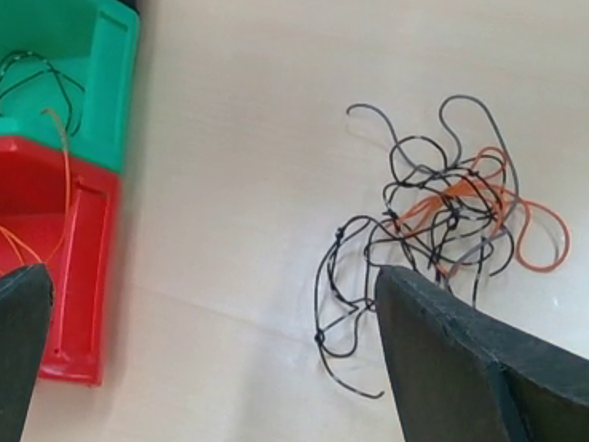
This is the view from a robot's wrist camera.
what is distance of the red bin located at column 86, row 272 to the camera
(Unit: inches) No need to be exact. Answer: 13
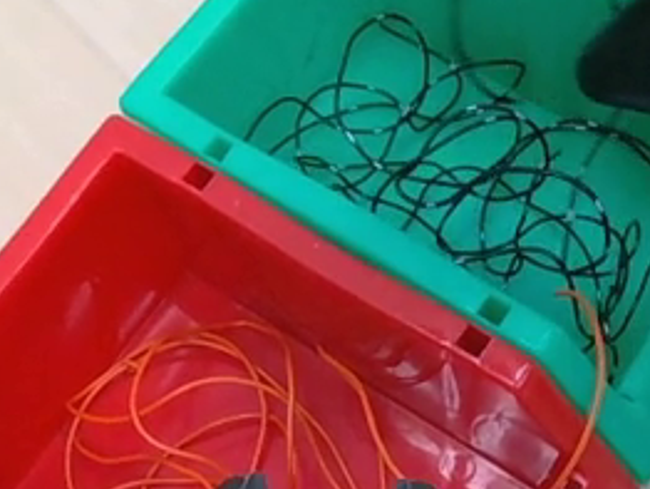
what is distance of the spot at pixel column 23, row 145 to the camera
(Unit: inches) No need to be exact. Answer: 15
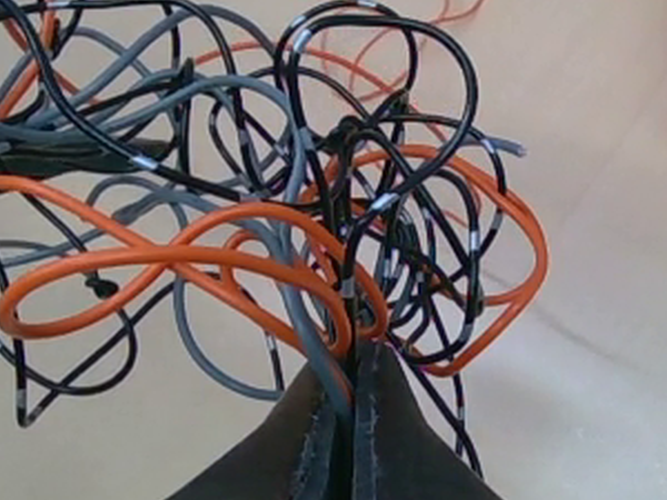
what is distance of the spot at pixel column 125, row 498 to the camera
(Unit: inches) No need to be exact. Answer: 16
